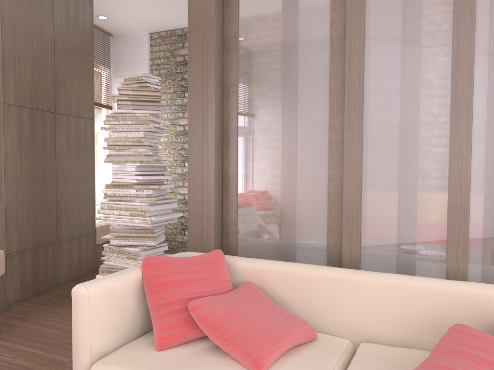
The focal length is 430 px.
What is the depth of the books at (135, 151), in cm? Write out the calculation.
Endpoints: (109, 151), (162, 151)
Real size ≈ 48.1 cm
Size in pixels = 162 - 109 = 53 px
Distance = focal length × real size / size in pixels = 430 × 48.1 / 53 = 390.2 cm
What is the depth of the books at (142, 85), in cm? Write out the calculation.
Endpoints: (117, 86), (160, 86)
Real size ≈ 38.3 cm
Size in pixels = 160 - 117 = 43 px
Distance = focal length × real size / size in pixels = 430 × 38.3 / 43 = 383.0 cm
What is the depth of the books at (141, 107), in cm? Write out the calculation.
Endpoints: (117, 106), (160, 108)
Real size ≈ 39.1 cm
Size in pixels = √((160 - 117)² + (108 - 106)²) = 43 px
Distance = focal length × real size / size in pixels = 430 × 39.1 / 43 = 391.0 cm
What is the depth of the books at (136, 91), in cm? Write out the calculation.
Endpoints: (117, 91), (160, 92)
Real size ≈ 38.4 cm
Size in pixels = √((160 - 117)² + (92 - 91)²) = 43 px
Distance = focal length × real size / size in pixels = 430 × 38.4 / 43 = 384.0 cm
